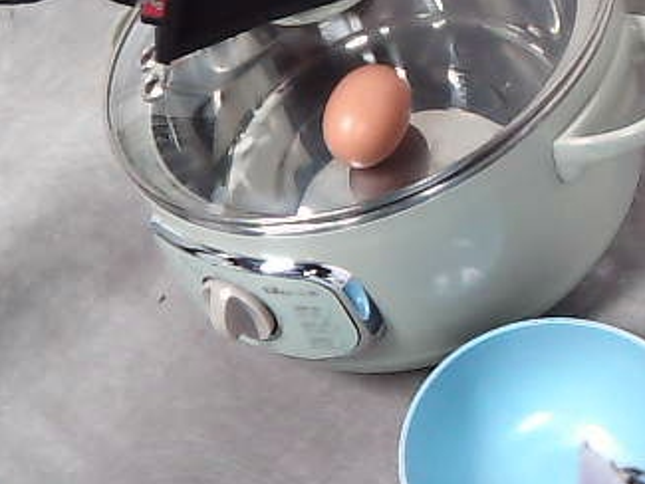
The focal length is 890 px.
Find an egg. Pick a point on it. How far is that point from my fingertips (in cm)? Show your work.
Where the fingertips would meet: pixel (282, 483), depth ≈ 13.4 cm
Egg: pixel (368, 106), depth ≈ 45.0 cm
Forward = object depth − fingertip depth = 45.0 − 13.4 = 31.6 cm
Right of the fingertips ≈ 4.2 cm
Down from the fingertips ≈ -12.9 cm
Total distance = √(forward² + right² + down²) = √(31.6² + 4.2² + (-12.9)²) = 34.4 cm
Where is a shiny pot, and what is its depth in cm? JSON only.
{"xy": [314, 258], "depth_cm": 36.8}
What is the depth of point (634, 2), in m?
0.540
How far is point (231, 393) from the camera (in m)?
0.492
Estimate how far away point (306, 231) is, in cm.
35.7
